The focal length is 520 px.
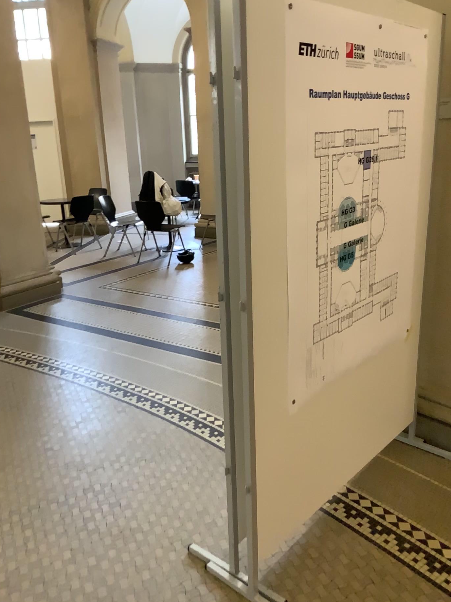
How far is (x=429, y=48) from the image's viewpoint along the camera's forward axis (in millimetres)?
2062

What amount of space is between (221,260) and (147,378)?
208cm

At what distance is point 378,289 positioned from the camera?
2.07 m

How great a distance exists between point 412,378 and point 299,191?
1.39 meters

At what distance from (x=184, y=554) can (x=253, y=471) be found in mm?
598

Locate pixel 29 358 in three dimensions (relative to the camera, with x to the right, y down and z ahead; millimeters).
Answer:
(-1460, 426, 3922)

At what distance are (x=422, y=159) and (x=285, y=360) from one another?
1.13 metres

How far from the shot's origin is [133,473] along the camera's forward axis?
249 centimetres

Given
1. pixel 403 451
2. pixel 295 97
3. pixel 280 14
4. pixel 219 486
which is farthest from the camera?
pixel 403 451

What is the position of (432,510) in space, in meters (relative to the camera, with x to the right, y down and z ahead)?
(0.85, 0.86, 2.16)

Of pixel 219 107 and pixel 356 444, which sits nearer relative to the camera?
pixel 219 107

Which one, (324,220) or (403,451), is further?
(403,451)

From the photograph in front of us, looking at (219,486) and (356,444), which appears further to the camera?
(219,486)

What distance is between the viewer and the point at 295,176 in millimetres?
1525

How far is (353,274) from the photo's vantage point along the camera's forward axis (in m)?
1.89

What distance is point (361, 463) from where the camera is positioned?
7.43 feet

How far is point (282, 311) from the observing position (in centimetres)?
161

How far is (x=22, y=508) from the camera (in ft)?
7.52

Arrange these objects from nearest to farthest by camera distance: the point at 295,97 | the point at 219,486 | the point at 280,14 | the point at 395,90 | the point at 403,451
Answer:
the point at 280,14 < the point at 295,97 < the point at 395,90 < the point at 219,486 < the point at 403,451

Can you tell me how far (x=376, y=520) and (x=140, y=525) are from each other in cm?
96

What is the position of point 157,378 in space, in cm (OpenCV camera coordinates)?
(-45, 51, 348)

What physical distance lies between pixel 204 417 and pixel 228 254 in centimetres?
162

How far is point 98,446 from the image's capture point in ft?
8.89
